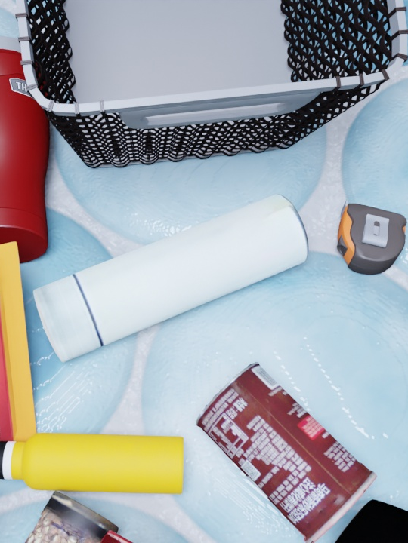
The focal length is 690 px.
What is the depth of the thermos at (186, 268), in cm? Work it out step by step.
Opposite edges: (43, 328), (302, 224)
True span across the view: about 23.6 cm
Apparent span = sqrt((302 - 43)^2 + (328 - 224)^2) = 279 px
Distance from the camera = focal length * true span / apparent span = 690 * 23.6 / 279 = 58.4 cm
